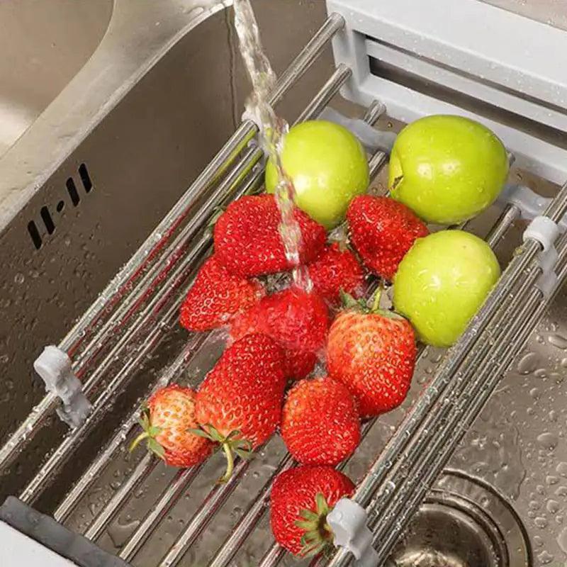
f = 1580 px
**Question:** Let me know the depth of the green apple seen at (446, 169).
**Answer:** The range from the camera to the green apple seen at (446, 169) is 85.5 cm.

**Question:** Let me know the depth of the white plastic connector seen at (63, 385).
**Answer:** The range from the camera to the white plastic connector seen at (63, 385) is 80.7 cm.

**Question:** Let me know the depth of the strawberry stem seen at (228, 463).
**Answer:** The range from the camera to the strawberry stem seen at (228, 463) is 80.9 cm.

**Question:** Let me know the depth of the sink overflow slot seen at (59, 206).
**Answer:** The range from the camera to the sink overflow slot seen at (59, 206) is 95.7 cm.

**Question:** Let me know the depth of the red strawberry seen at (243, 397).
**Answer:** The range from the camera to the red strawberry seen at (243, 397) is 79.8 cm.

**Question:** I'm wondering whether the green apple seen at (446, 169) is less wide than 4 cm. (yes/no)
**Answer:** No

